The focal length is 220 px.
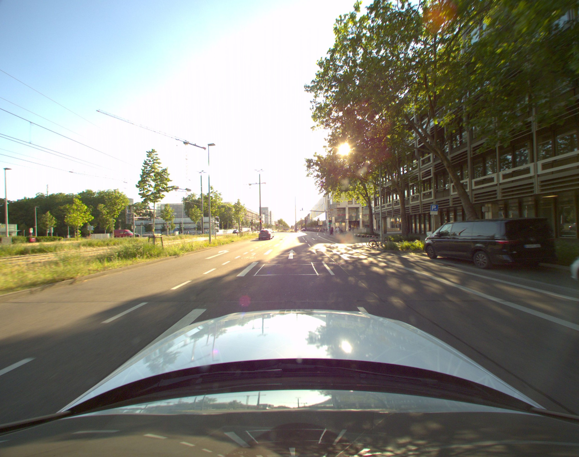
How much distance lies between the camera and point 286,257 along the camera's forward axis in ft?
38.6

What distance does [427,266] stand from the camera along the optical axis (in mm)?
8905

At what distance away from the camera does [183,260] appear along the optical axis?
1086 cm

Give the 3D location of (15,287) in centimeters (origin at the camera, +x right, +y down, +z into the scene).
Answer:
(-695, 149, 541)

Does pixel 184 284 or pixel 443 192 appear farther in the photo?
pixel 443 192

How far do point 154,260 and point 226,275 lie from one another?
4687 mm

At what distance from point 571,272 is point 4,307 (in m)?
13.2

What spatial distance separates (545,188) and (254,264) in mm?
19507

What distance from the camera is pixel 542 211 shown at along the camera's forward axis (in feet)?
60.3

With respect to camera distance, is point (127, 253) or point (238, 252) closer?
point (127, 253)

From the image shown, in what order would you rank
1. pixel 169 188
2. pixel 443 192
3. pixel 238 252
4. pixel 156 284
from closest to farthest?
pixel 156 284
pixel 169 188
pixel 238 252
pixel 443 192

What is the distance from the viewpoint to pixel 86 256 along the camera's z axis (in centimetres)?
1033

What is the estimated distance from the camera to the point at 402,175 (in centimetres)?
2434

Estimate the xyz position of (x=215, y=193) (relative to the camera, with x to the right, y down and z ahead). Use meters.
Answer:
(-7.91, -3.42, 22.05)

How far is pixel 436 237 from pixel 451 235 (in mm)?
991

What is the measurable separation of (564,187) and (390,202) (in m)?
22.4

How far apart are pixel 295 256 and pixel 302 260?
1.75 metres

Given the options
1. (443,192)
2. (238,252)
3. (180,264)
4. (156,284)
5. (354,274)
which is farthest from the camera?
(443,192)

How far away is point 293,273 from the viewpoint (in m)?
7.65

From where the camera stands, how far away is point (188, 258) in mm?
11613

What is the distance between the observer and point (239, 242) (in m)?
24.6

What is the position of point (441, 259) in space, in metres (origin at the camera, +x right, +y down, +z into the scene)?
(7.51, 1.60, 11.02)

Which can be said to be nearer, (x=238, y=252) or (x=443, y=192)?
(x=238, y=252)
